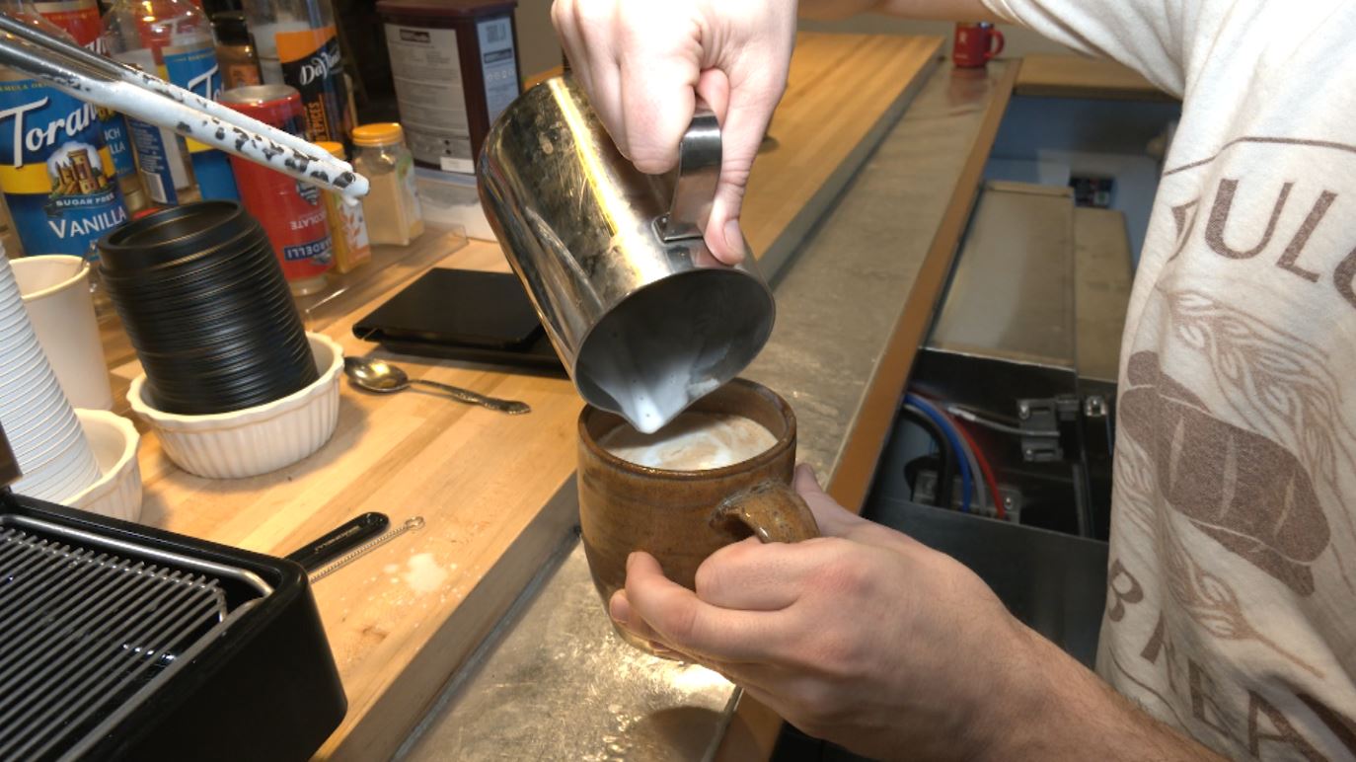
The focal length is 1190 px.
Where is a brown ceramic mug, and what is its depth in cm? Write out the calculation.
Pixel: (689, 495)
Edges: (583, 530), (794, 460)
Size in pixels = sqrt((794 - 583)^2 + (530 - 460)^2) = 222 px
True size ≈ 9.0 cm
Distance from the camera = focal length * true size / size in pixels = 1190 * 9.0 / 222 = 48.2 cm
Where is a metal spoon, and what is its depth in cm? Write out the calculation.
Pixel: (403, 381)
Edges: (343, 366), (530, 411)
Size in pixels = sqrt((530 - 343)^2 + (411 - 366)^2) = 192 px
True size ≈ 11.1 cm
Distance from the camera = focal length * true size / size in pixels = 1190 * 11.1 / 192 = 68.8 cm
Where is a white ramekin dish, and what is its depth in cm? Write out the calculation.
Pixel: (253, 424)
Edges: (163, 446), (337, 403)
Size in pixels = sqrt((337 - 163)^2 + (446 - 403)^2) = 179 px
True size ≈ 9.0 cm
Distance from the camera = focal length * true size / size in pixels = 1190 * 9.0 / 179 = 59.8 cm
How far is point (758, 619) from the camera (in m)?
0.45
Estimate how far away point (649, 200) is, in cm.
47.8
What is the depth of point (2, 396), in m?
0.49
